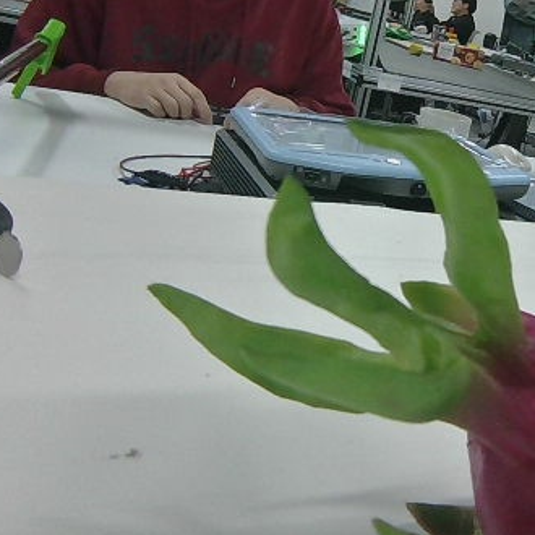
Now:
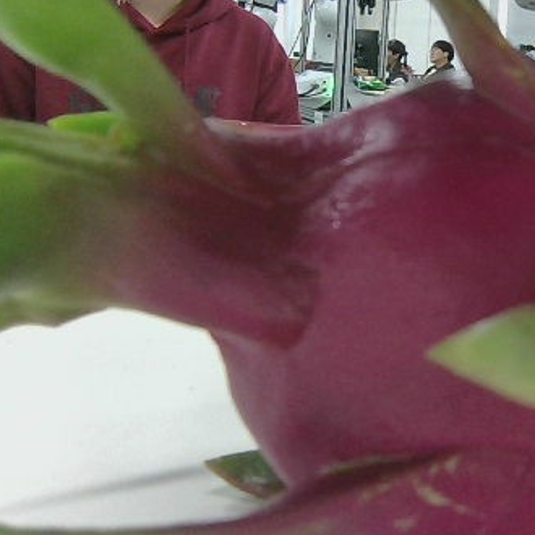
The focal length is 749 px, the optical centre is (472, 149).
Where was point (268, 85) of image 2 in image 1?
[318, 46]
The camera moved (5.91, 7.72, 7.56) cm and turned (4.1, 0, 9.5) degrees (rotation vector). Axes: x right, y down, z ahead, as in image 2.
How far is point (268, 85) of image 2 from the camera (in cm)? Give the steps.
In image 1: (318, 46)
Lens distortion: small
Without the rotation = (318, 46) rotated by (-4.1, 0, -9.5) degrees = (309, 127)
Shift in y = 127 - 85 = 42 px
Pixels from centre = 127 - 149 = -22 px
Depth = (focal length * move down - pixels from centre * move ahead) / shift = (749 * 7.72 - (-22) * 7.56) / 42 = (5782.28 - (-166.32)) / 42 = 5948.6 / 42 = 141.6 cm
